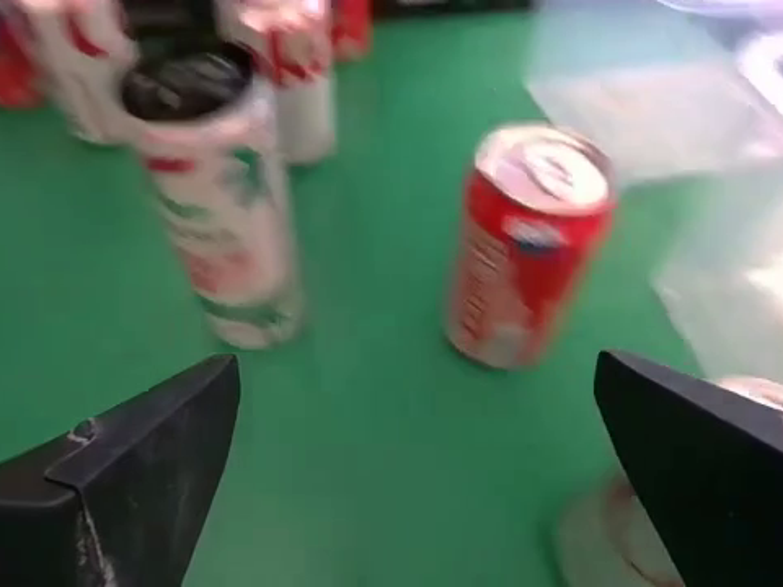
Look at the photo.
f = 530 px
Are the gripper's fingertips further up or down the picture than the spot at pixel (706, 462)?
The gripper's fingertips are further up in the picture.
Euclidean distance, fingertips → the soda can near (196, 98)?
The Euclidean distance from the gripper fingertips to the soda can near (196, 98) is 15 centimeters.
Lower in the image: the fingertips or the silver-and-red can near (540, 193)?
The fingertips are lower in the image.
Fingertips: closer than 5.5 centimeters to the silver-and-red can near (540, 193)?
no
